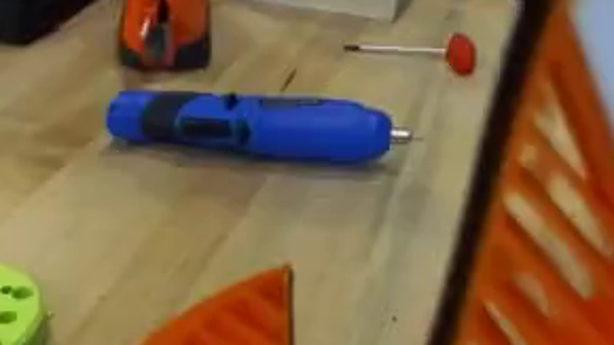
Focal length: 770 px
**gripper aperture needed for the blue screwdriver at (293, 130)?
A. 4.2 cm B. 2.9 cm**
A

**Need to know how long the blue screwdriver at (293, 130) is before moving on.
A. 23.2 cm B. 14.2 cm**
A

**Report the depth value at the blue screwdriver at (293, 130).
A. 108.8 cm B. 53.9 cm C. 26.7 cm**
B

